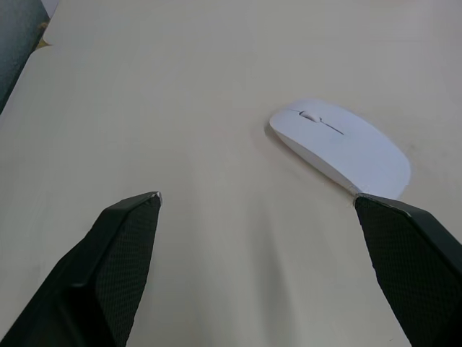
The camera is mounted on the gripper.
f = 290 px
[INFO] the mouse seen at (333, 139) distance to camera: 22.2 centimetres.
